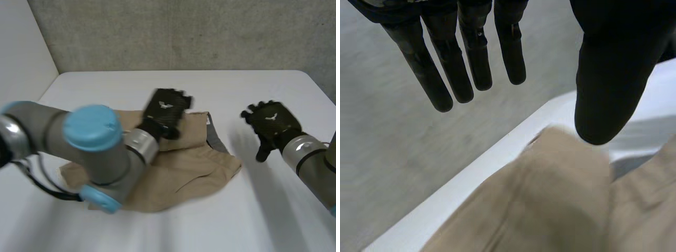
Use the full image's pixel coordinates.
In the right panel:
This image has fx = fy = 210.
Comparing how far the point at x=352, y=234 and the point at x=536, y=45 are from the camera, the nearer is the point at x=352, y=234.
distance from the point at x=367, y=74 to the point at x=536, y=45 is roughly 0.669 metres
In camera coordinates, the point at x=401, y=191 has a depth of 0.555 metres.
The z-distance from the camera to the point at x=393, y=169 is 0.551 metres.
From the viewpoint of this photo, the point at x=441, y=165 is 0.625 metres away.
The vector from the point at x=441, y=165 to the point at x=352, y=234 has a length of 0.258 metres.
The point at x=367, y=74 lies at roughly 0.544 metres from the camera.
